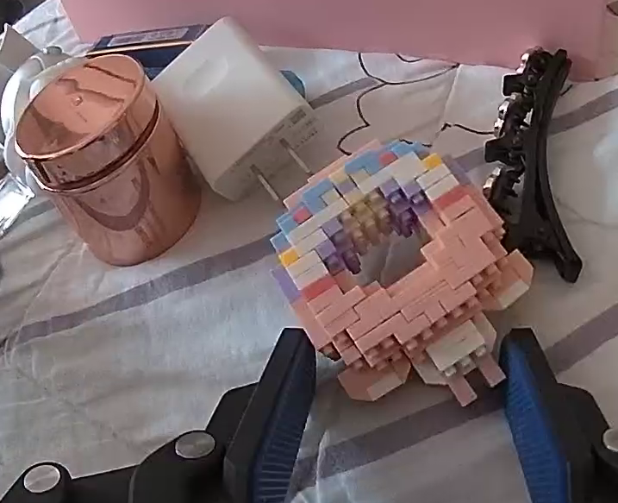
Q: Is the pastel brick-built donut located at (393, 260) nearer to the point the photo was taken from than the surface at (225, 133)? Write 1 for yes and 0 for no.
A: 1
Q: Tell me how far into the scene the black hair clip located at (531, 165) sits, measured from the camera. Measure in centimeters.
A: approx. 13.7 centimeters
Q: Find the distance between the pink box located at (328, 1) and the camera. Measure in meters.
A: approx. 0.195 meters
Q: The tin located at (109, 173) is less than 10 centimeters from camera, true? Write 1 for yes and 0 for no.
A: 0
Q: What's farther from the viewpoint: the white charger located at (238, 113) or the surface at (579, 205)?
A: the white charger located at (238, 113)
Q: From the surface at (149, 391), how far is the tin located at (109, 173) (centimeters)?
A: approx. 5.9 centimeters
